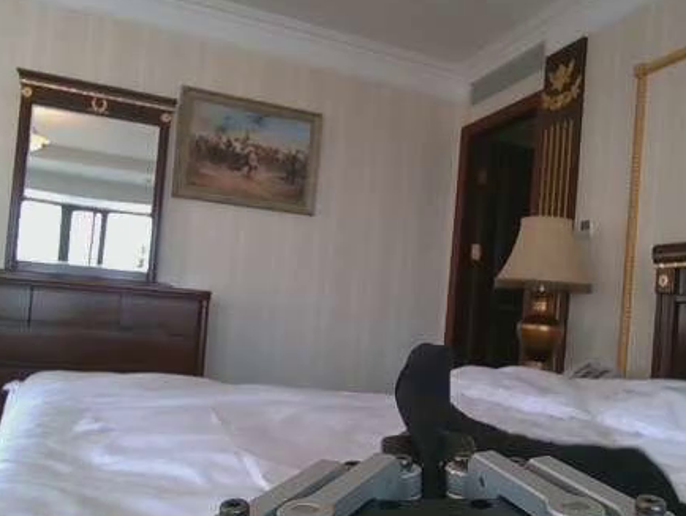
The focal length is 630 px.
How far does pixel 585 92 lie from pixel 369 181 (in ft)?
4.550

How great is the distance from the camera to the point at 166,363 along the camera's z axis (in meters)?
2.947

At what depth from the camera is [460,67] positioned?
408.4 cm

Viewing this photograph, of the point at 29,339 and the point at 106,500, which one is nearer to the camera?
the point at 106,500

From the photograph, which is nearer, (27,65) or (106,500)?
(106,500)

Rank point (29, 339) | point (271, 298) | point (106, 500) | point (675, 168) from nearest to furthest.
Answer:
point (106, 500) → point (675, 168) → point (29, 339) → point (271, 298)

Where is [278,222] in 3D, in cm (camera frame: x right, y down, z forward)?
(-36.3, -20.0, 366.9)

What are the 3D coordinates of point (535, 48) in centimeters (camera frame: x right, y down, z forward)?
(105.8, -114.8, 343.1)

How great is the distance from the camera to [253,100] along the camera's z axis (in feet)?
11.968

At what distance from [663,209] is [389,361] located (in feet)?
6.303

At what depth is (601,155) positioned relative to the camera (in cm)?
282.7

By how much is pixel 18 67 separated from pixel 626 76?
291.7cm

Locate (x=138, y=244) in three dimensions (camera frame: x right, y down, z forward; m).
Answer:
(-1.066, -0.065, 3.362)

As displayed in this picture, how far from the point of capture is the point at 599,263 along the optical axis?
2734 millimetres

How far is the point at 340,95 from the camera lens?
3850 millimetres

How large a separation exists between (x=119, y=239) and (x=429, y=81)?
7.003 ft

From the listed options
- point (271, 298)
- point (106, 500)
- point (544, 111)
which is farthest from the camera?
point (271, 298)

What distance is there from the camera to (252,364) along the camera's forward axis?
139.96 inches

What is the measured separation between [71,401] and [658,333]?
80.85 inches

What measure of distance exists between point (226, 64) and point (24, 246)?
4.741 ft

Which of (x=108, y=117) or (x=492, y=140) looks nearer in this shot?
(x=108, y=117)

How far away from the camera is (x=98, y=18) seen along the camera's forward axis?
3408 millimetres

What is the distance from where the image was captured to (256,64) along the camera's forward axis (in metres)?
3.684
